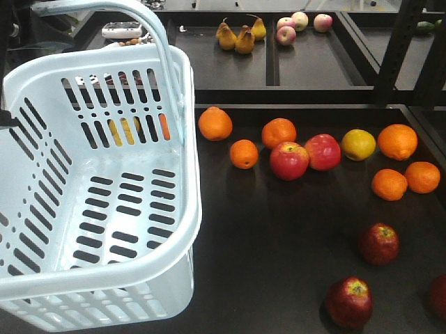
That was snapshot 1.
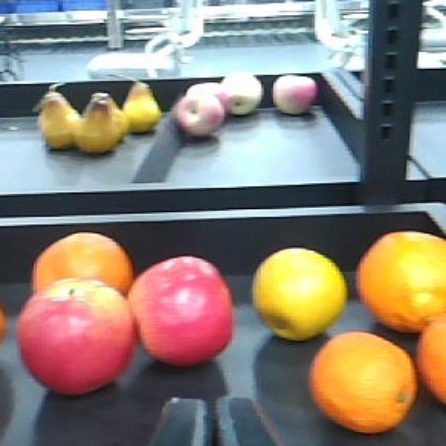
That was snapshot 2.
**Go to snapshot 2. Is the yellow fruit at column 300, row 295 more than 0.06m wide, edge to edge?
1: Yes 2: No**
1: Yes

